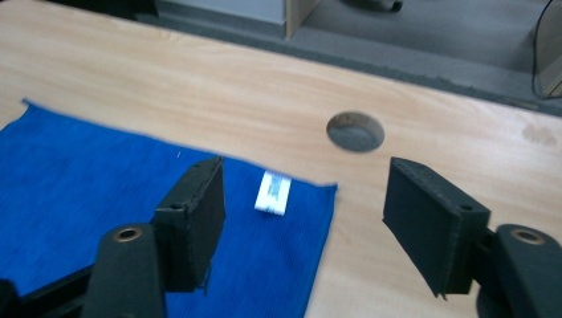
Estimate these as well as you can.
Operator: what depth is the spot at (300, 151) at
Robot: About 237 mm
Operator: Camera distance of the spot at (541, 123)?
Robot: About 251 mm
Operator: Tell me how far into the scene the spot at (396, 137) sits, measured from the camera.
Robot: About 245 mm
